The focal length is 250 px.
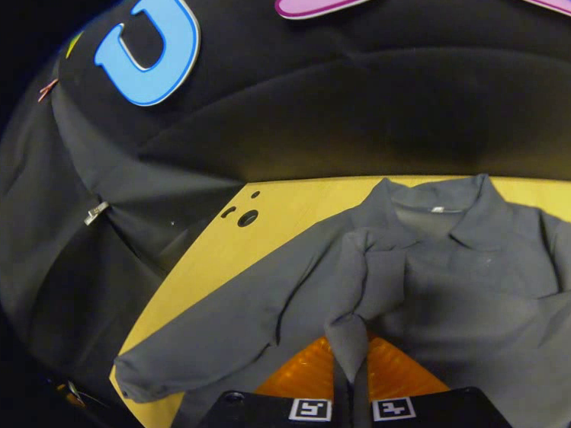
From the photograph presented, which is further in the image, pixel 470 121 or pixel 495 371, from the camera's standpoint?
pixel 470 121

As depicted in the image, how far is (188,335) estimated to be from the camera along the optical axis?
299mm

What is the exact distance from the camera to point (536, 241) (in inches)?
6.75

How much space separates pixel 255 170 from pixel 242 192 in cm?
12.9

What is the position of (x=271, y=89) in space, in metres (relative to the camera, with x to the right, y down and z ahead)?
(-0.030, -0.193, 0.297)

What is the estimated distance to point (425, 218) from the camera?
0.963 ft

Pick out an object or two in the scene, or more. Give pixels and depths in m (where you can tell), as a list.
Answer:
- shirt [464,290]: 0.186 m
- sleeve [348,335]
- table [213,250]: 0.536 m

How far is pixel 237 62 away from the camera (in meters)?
0.264

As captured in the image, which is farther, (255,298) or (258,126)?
(258,126)

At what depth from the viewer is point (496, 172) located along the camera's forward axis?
0.855 ft

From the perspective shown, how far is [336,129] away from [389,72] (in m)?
0.132

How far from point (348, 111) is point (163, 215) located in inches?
24.21

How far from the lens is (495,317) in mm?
143

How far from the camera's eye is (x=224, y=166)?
567mm

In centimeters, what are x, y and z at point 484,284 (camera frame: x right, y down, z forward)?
(20.1, 8.3, 18.0)

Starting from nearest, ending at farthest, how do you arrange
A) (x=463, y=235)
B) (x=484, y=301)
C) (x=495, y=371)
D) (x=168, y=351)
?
(x=495, y=371) < (x=484, y=301) < (x=463, y=235) < (x=168, y=351)

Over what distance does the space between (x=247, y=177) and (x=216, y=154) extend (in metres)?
0.118

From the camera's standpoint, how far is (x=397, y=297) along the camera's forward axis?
0.705 feet
